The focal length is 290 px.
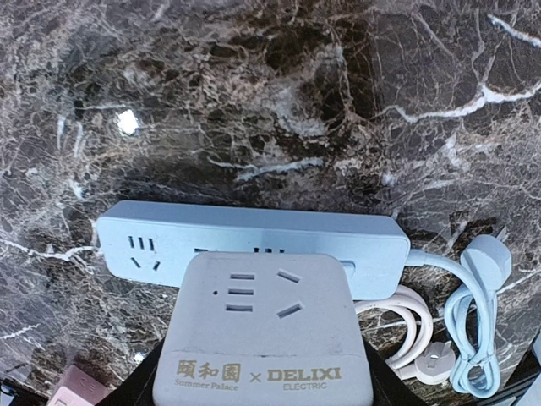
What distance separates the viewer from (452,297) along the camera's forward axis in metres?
0.169

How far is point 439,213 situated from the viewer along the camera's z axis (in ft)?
0.510

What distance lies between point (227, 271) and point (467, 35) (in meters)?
0.166

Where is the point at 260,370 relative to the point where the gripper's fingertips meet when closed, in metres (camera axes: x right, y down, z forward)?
(-0.001, -0.012, -0.032)

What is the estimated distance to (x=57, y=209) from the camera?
7.04 inches

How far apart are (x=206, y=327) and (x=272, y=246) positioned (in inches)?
2.88

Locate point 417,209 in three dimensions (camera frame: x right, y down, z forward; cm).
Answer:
(9.2, 0.3, 15.6)

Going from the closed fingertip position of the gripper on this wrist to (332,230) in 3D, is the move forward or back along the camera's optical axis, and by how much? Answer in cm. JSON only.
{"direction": "forward", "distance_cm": 4.3}

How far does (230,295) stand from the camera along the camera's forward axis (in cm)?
8.2

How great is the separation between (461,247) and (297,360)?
0.161 metres

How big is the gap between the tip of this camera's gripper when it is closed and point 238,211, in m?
0.075

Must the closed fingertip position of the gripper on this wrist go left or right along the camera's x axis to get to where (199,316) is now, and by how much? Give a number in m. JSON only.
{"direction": "left", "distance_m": 0.018}

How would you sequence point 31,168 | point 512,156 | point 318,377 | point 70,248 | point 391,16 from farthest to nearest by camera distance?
point 70,248
point 31,168
point 512,156
point 391,16
point 318,377

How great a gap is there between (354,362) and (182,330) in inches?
1.81

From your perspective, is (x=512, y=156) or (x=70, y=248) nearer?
(x=512, y=156)

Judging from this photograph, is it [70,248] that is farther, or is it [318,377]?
[70,248]

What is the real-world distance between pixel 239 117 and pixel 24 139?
161 mm

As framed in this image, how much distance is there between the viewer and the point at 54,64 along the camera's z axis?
13.5cm

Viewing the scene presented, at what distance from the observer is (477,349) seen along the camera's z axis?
0.587ft

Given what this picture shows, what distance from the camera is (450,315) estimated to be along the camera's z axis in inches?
6.76

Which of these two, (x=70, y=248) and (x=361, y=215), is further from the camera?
(x=70, y=248)

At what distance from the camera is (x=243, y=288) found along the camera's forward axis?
0.278 feet

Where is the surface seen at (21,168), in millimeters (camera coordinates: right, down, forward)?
(-184, -27, 167)

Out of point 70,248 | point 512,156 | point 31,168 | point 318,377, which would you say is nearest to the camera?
point 318,377

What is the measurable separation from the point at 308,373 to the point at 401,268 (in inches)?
4.02

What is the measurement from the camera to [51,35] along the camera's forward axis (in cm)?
12.6

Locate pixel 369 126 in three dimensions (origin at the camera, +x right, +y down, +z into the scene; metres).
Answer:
(0.055, -0.040, 0.139)
